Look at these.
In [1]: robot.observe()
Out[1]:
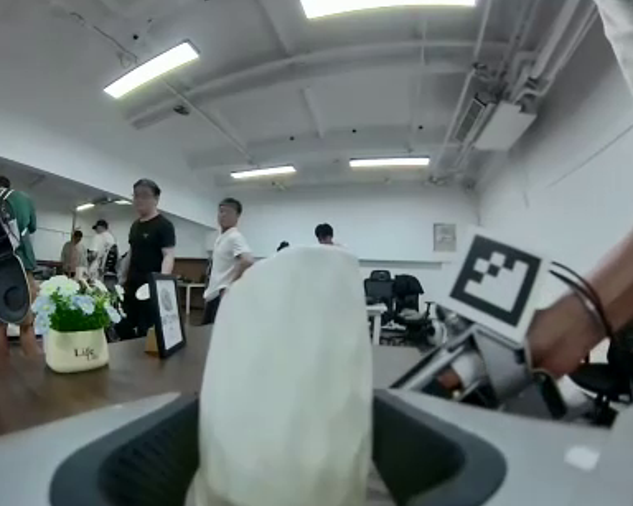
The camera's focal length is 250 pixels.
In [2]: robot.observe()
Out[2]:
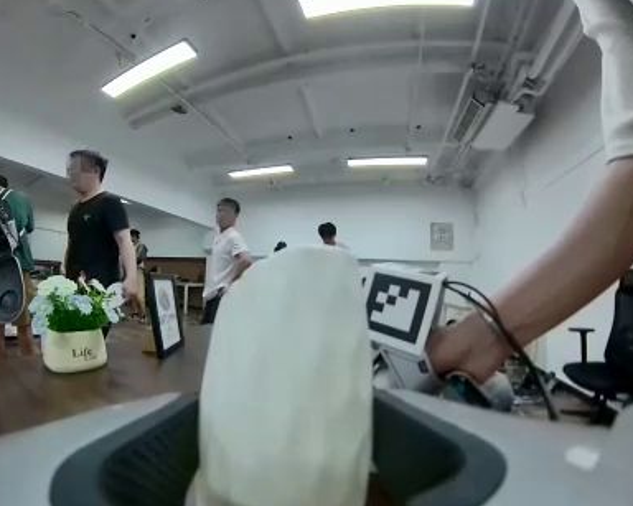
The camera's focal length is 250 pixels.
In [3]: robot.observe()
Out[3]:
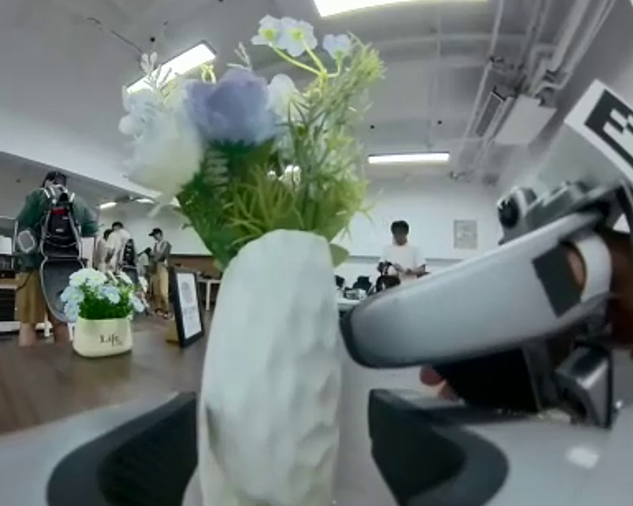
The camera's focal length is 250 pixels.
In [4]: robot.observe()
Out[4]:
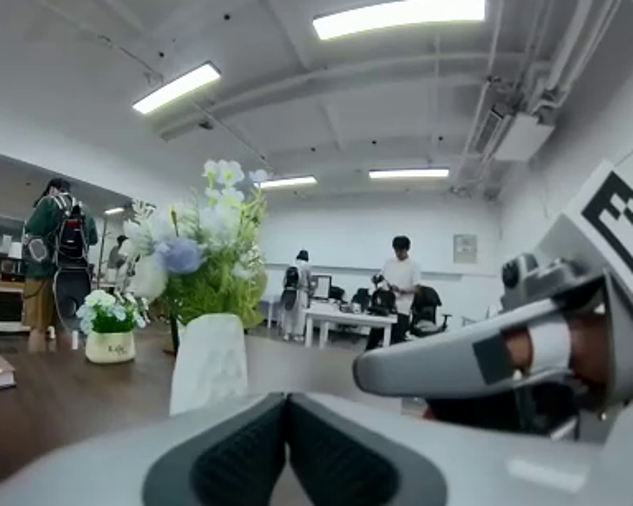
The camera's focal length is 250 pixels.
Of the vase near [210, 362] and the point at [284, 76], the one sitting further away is the point at [284, 76].
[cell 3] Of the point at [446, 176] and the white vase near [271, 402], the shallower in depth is the white vase near [271, 402].
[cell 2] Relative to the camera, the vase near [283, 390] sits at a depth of 0.06 m.
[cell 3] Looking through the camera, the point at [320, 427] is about 0.09 m away.
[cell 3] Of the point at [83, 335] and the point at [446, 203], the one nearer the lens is the point at [83, 335].
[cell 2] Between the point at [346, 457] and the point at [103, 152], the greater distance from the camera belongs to the point at [103, 152].
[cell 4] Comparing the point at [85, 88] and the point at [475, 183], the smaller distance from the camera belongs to the point at [85, 88].
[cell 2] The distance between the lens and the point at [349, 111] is 3.47 m.
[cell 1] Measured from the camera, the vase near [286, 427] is 0.06 m away.
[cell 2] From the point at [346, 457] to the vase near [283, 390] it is 0.03 m.
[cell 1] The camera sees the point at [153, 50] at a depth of 2.15 m.
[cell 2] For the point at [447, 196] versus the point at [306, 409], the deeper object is the point at [447, 196].
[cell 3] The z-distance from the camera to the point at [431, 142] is 3.76 m.
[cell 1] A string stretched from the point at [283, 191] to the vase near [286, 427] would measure 5.56 m.
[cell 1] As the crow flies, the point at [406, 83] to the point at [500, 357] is 3.62 m.
